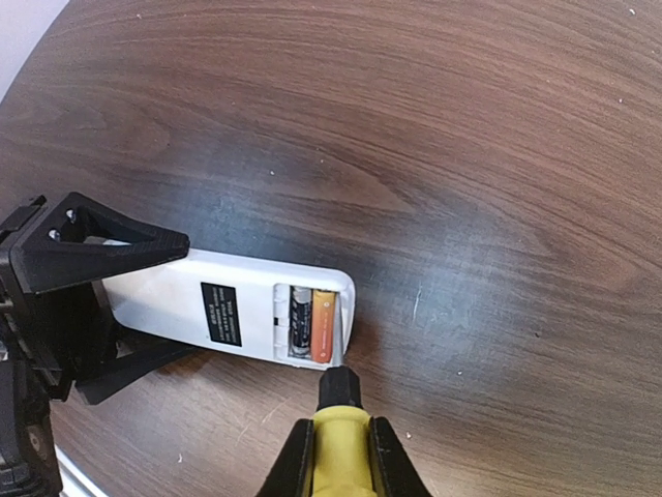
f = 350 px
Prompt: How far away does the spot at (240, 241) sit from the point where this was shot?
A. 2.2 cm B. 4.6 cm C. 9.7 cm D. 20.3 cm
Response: D

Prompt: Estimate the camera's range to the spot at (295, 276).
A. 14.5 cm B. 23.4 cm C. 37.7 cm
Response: A

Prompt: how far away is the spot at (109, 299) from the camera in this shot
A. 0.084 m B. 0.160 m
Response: B

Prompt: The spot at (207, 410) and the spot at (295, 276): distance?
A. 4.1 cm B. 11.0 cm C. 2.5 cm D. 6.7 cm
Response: B

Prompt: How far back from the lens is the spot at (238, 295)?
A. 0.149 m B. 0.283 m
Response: A

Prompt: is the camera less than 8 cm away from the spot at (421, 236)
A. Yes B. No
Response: B

